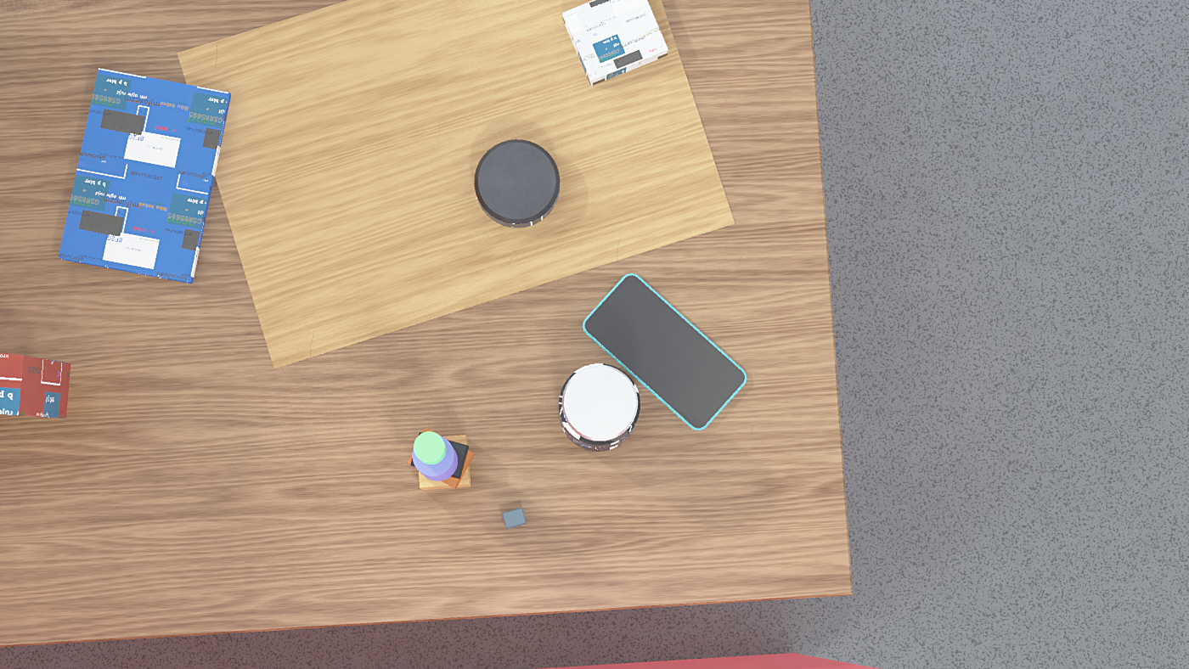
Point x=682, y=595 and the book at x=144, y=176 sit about 0.68 m from each other.
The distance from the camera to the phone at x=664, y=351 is 2.48 m.
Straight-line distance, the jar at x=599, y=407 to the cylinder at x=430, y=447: 0.19 m.
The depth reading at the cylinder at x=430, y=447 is 2.25 m.
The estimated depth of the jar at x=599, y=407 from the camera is 2.36 m.
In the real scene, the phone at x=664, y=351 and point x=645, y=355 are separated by 0.02 m, point to point.
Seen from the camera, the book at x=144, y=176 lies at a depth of 2.49 m.
